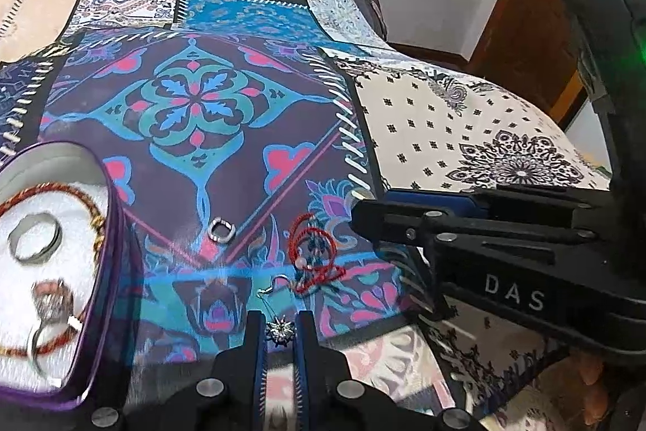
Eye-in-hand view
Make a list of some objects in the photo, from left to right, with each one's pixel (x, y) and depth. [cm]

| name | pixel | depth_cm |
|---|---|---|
| silver ring | [26, 223] | 10.0 |
| pink gemstone ring | [53, 300] | 8.0 |
| red string bracelet | [329, 272] | 14.9 |

